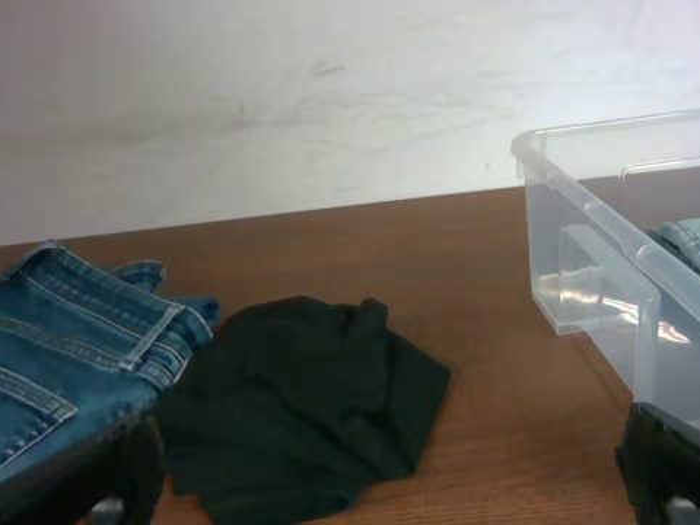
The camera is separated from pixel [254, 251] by 0.56 m.
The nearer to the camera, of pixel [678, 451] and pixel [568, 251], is pixel [678, 451].
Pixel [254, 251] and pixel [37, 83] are 0.31 m apart.
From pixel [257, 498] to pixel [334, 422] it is 0.06 m.
